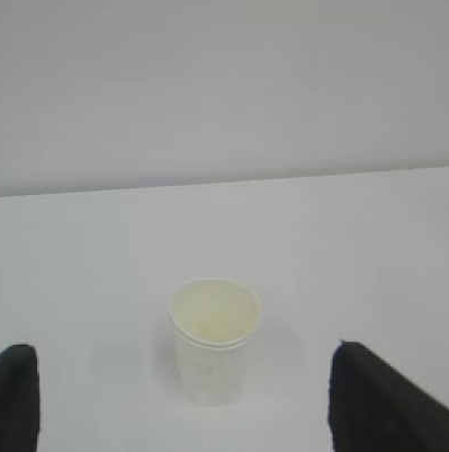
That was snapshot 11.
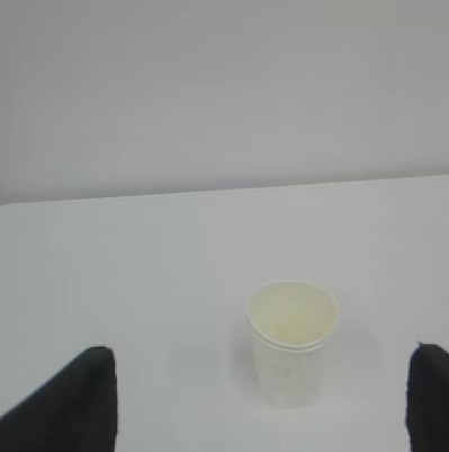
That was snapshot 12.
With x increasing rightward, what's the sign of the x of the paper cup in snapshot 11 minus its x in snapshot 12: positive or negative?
negative

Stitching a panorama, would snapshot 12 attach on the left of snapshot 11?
yes

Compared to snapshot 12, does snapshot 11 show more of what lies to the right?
yes

